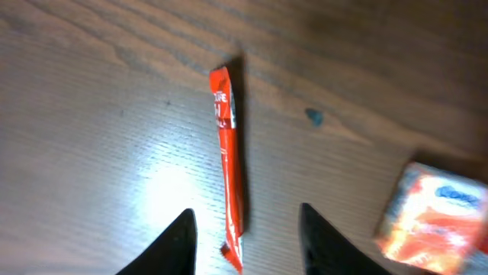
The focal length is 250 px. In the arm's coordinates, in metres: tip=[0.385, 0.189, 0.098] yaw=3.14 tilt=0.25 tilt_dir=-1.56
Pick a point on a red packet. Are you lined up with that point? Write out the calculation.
Red packet: at (221, 87)
Spot straight below the gripper: (243, 156)
Error right in the image: about -0.015 m
Error up in the image: about 0.054 m
Image right, in the arm's axes = (cos(yaw), sin(yaw)) = (cos(3.14), sin(3.14)) = (-1.000, 0.002)
Image up, in the arm's axes = (-sin(yaw), cos(yaw)) = (-0.002, -1.000)
Move = error right * image right + error up * image up = -0.015 * (-1.000, 0.002) + 0.054 * (-0.002, -1.000) = (0.015, -0.054) m
Target = tip + move = (0.385, 0.189) + (0.015, -0.054) = (0.400, 0.135) m
Length of the move = sqrt(0.015^2 + (-0.054)^2) = 0.056 m
Lined up (within 0.02 m)? 0.056 >= 0.02, so no
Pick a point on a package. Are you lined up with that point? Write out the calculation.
Package: at (431, 231)
Spot straight below the gripper: (243, 156)
Error right in the image: about 0.139 m
Error up in the image: about -0.050 m
Image right, in the arm's axes = (cos(yaw), sin(yaw)) = (cos(3.14), sin(3.14)) = (-1.000, 0.002)
Image up, in the arm's axes = (-sin(yaw), cos(yaw)) = (-0.002, -1.000)
Move = error right * image right + error up * image up = 0.139 * (-1.000, 0.002) + (-0.050) * (-0.002, -1.000) = (-0.139, 0.050) m
Target = tip + move = (0.385, 0.189) + (-0.139, 0.050) = (0.246, 0.239) m
Length of the move = sqrt((-0.139)^2 + 0.050^2) = 0.148 m
Lined up (within 0.02 m)? 0.148 >= 0.02, so no
